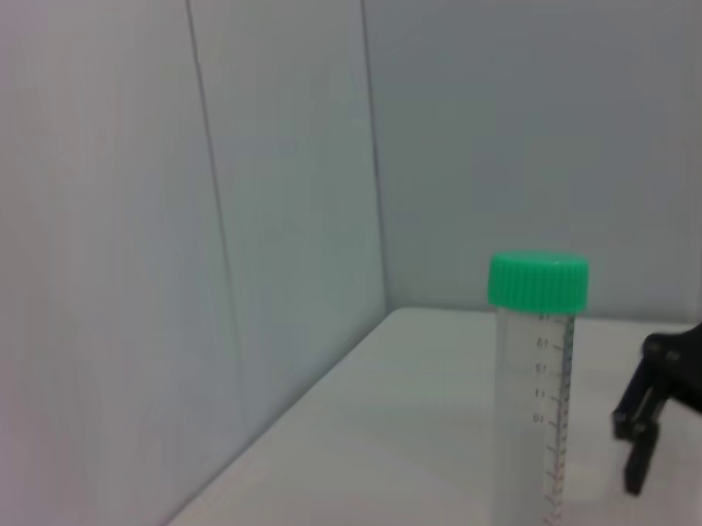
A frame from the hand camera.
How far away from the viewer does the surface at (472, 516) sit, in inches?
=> Approx. 20.6 inches
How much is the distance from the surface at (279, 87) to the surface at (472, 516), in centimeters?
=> Approx. 41.8 centimeters
